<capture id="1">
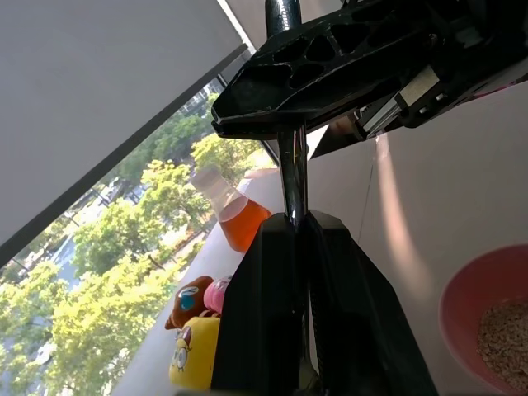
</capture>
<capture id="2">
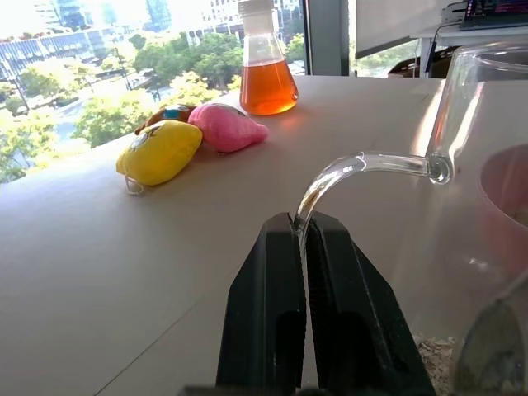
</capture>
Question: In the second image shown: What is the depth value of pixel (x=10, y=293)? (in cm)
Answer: The camera is 27.1 cm from pixel (x=10, y=293).

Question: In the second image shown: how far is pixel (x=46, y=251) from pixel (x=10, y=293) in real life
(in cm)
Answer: Approximately 5.5 cm.

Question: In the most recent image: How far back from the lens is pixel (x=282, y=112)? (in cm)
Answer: Estimated at 57.1 cm.

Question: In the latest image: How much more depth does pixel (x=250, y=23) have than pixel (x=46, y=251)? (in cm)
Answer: Pixel (x=250, y=23) sits 16.7 cm further back.

